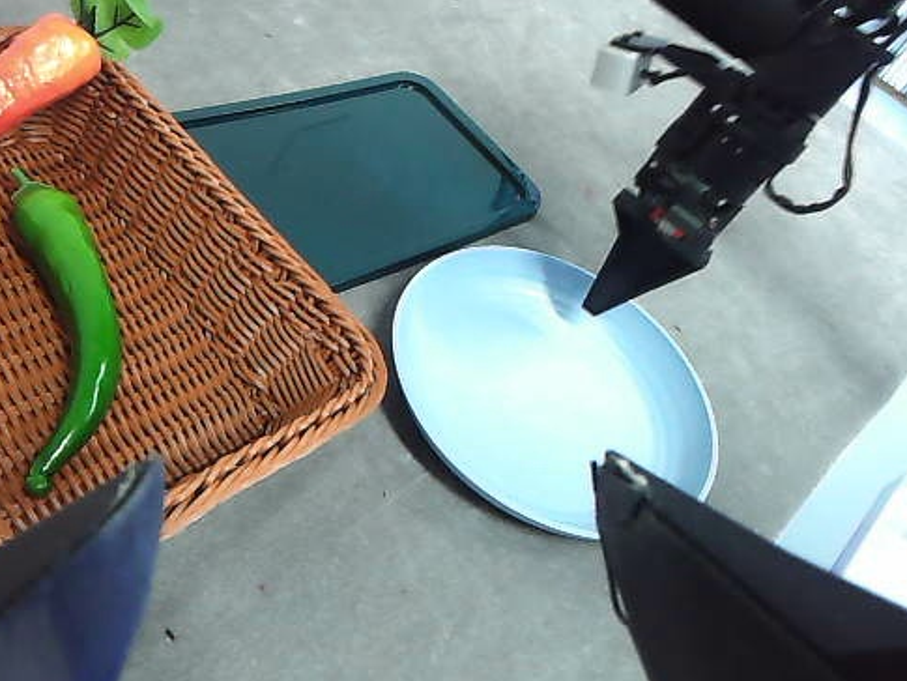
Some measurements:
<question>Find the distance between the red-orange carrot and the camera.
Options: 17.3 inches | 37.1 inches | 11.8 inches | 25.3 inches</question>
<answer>17.3 inches</answer>
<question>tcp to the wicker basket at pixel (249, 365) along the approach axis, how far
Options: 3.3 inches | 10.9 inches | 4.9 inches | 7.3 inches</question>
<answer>10.9 inches</answer>
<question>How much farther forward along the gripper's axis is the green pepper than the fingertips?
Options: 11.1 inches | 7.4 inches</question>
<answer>11.1 inches</answer>
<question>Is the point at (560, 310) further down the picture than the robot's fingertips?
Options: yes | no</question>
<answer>no</answer>
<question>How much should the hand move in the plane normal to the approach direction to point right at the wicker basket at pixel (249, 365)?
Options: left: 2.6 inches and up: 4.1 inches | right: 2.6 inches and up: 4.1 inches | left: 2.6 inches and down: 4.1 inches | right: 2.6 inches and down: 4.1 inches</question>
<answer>left: 2.6 inches and down: 4.1 inches</answer>
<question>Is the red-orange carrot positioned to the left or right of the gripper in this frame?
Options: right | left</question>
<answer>left</answer>
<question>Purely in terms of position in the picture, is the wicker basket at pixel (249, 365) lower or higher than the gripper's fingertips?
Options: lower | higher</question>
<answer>higher</answer>
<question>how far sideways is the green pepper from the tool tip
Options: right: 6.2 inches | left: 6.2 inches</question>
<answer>left: 6.2 inches</answer>
